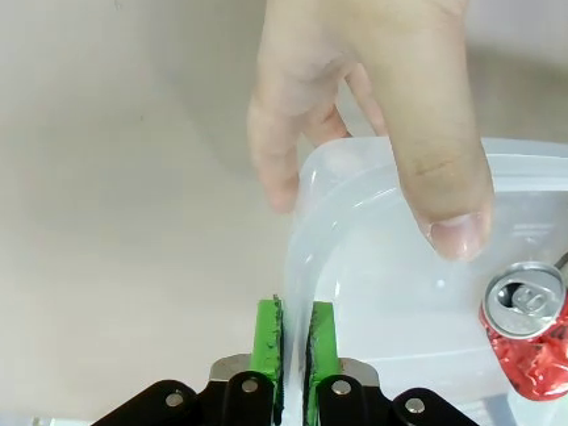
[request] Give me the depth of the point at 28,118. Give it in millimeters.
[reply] 299 mm.
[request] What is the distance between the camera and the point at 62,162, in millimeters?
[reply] 318 mm.
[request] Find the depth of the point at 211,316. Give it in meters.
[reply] 0.398 m.
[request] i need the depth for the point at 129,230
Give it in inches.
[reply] 13.8 in.
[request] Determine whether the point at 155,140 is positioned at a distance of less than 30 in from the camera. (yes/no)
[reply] Yes.
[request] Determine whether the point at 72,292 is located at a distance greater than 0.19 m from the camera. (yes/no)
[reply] Yes.
